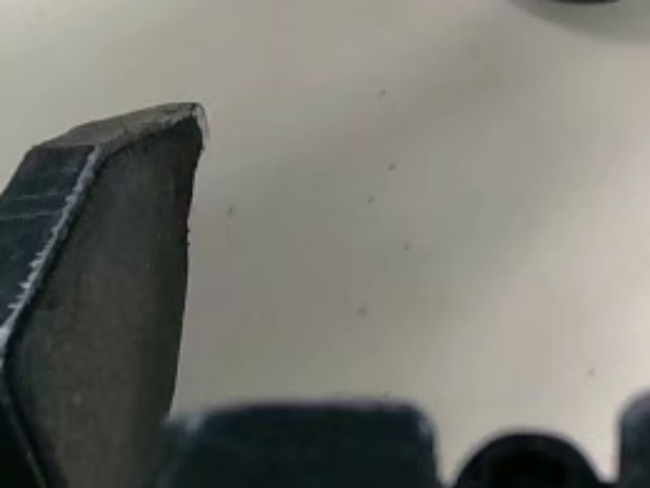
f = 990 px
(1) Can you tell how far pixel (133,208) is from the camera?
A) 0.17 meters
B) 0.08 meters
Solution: B
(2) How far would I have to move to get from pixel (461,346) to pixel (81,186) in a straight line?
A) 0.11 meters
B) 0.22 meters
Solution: A
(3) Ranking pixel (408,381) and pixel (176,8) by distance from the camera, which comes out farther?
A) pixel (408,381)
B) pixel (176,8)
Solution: B
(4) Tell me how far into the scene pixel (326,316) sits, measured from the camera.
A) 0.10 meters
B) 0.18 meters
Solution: B
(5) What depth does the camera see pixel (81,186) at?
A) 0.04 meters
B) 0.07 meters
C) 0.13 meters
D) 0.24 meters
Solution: B
